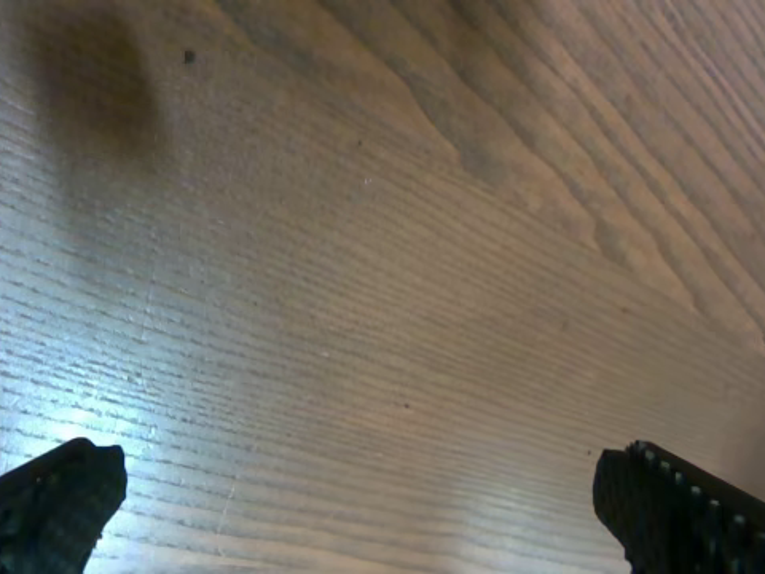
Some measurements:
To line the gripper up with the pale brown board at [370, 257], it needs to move 4 millimeters right.
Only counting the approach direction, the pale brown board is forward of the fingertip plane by 101 millimeters.
